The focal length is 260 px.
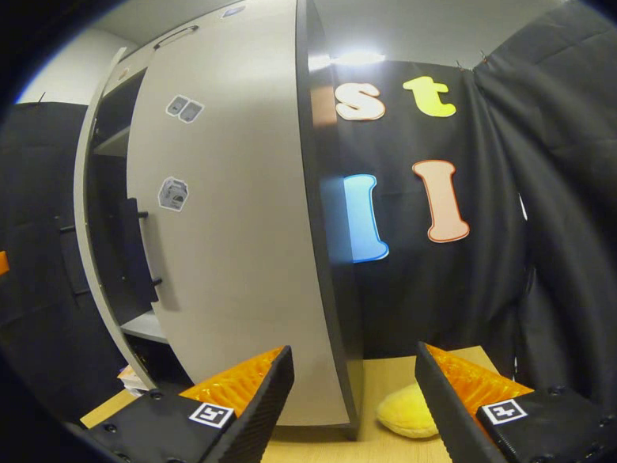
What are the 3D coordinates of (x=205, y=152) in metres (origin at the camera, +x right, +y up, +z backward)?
(-0.126, 0.106, -0.271)

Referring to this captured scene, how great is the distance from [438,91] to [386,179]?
1.839ft

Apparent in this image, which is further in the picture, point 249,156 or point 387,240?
point 387,240

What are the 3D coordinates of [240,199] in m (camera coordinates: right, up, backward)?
(-0.079, 0.041, -0.281)

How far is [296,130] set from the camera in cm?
27.5

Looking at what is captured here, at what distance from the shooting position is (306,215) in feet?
0.945

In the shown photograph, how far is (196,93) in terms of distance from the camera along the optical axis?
0.854ft

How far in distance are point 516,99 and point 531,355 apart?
42.78 inches

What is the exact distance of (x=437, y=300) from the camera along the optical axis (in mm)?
752

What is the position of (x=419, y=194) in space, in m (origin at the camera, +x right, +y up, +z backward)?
(0.362, 0.144, -0.762)

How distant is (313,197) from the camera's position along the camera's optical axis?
11.36 inches

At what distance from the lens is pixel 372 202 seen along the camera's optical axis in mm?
767

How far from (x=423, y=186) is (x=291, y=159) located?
2.076 feet

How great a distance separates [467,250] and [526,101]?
2.205ft

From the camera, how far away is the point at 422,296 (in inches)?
29.70

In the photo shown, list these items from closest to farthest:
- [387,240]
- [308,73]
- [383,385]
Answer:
[308,73], [383,385], [387,240]

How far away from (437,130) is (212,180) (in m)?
0.858

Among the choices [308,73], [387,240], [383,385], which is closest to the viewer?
[308,73]

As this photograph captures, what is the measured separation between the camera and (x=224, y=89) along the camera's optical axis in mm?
262

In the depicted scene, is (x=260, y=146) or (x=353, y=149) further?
(x=353, y=149)

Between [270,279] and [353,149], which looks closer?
[270,279]

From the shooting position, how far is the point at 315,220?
0.291 meters

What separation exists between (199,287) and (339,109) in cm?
81.0
